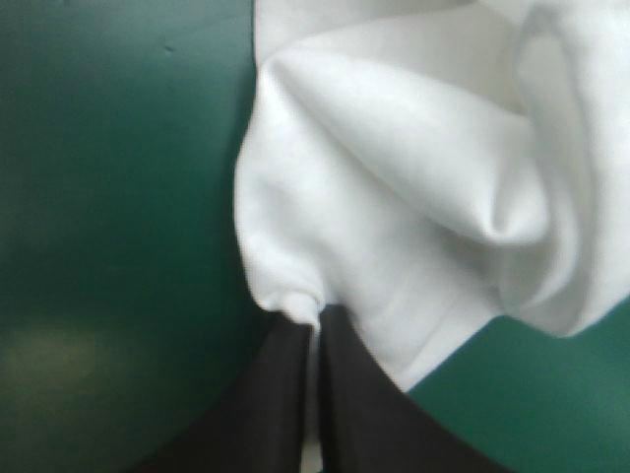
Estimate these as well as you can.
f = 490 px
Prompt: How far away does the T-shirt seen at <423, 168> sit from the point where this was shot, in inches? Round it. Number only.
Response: 4

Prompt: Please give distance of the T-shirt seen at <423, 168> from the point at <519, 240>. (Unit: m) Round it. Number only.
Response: 0.03

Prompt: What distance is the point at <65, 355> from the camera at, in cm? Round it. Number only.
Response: 11

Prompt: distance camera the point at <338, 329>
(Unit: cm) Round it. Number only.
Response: 10

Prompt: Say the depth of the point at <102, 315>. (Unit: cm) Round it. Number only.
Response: 11

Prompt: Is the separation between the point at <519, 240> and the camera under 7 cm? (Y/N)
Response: N

